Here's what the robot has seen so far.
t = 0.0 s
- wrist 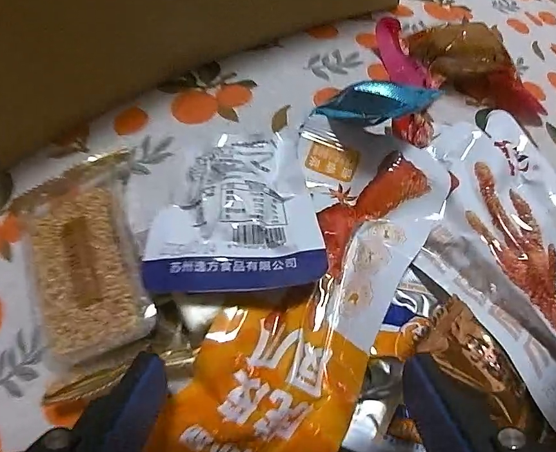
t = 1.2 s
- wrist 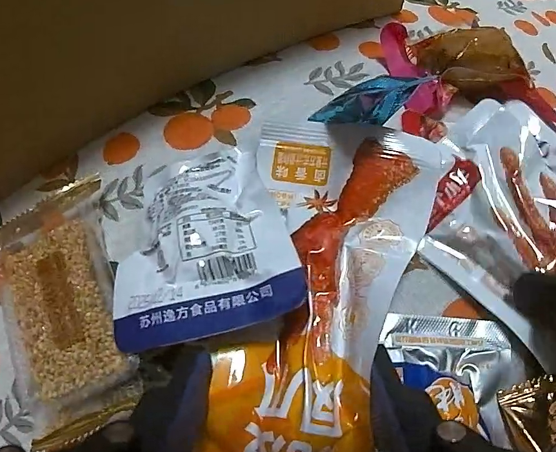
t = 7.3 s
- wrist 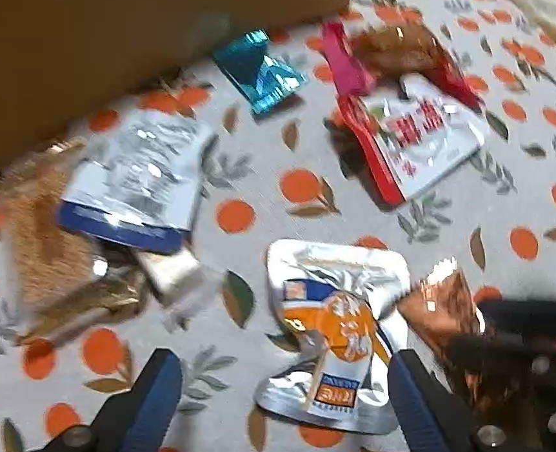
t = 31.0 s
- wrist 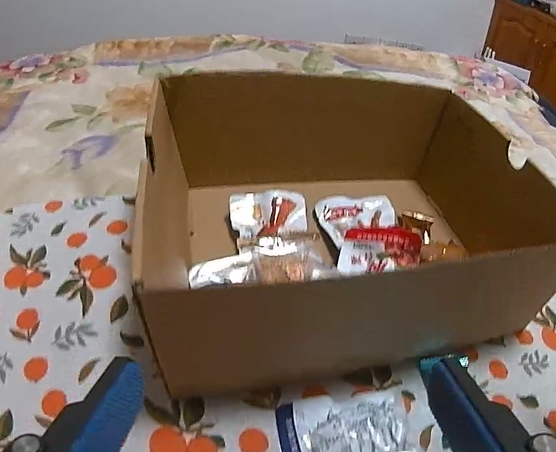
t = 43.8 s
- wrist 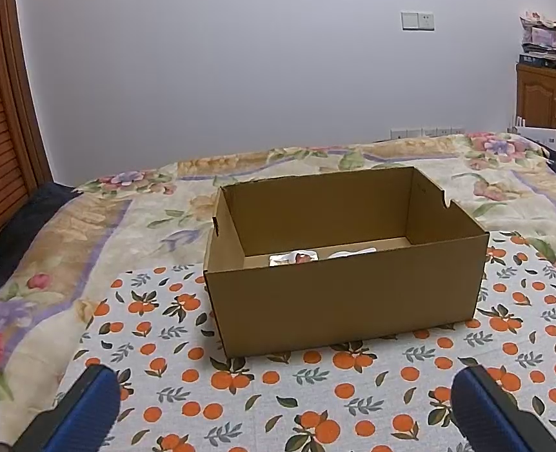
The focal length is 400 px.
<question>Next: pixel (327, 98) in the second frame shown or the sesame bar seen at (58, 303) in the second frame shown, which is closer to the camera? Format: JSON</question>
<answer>{"answer": "sesame bar seen at (58, 303) in the second frame shown"}</answer>
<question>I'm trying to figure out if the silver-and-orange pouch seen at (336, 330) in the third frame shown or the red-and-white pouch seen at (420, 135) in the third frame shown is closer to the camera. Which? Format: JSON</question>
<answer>{"answer": "silver-and-orange pouch"}</answer>
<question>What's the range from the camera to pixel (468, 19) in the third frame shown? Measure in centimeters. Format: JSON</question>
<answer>{"answer_cm": 30.3}</answer>
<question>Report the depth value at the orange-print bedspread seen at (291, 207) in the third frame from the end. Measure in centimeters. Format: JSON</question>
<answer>{"answer_cm": 20.1}</answer>
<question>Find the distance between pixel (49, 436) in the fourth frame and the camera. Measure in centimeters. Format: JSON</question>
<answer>{"answer_cm": 7.1}</answer>
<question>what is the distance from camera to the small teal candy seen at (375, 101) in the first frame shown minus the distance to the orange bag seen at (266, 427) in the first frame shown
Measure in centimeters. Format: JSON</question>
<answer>{"answer_cm": 4.5}</answer>
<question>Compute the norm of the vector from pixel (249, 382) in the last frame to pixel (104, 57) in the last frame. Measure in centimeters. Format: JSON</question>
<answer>{"answer_cm": 182.0}</answer>
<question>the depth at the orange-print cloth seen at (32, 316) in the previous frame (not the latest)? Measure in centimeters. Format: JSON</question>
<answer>{"answer_cm": 27.2}</answer>
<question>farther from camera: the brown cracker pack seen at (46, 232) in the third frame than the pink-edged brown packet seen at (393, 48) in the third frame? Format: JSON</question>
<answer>{"answer": false}</answer>
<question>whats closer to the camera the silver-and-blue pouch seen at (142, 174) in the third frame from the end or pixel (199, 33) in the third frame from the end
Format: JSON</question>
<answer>{"answer": "silver-and-blue pouch seen at (142, 174) in the third frame from the end"}</answer>
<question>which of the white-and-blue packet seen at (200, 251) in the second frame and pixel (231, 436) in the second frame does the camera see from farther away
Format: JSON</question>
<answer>{"answer": "white-and-blue packet seen at (200, 251) in the second frame"}</answer>
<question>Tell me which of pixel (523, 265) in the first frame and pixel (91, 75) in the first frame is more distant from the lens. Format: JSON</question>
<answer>{"answer": "pixel (91, 75) in the first frame"}</answer>
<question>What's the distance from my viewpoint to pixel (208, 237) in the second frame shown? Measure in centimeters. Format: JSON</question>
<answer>{"answer_cm": 13.5}</answer>
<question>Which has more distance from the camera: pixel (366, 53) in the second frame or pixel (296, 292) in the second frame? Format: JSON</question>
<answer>{"answer": "pixel (366, 53) in the second frame"}</answer>
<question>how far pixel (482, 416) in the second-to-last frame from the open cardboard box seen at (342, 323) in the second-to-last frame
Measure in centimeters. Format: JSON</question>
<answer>{"answer_cm": 12.7}</answer>
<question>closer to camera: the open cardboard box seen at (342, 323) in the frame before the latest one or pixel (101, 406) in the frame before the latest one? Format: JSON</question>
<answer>{"answer": "pixel (101, 406) in the frame before the latest one"}</answer>
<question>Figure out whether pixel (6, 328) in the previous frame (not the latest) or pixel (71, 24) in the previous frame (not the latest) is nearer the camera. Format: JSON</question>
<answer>{"answer": "pixel (6, 328) in the previous frame (not the latest)"}</answer>
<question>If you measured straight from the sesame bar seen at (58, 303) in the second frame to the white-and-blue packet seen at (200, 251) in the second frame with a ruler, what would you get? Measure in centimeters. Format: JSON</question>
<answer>{"answer_cm": 6.0}</answer>
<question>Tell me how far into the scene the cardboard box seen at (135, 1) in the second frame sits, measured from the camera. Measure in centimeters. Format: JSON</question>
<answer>{"answer_cm": 14.1}</answer>
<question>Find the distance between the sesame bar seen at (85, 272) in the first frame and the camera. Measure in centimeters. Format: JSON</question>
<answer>{"answer_cm": 14.4}</answer>
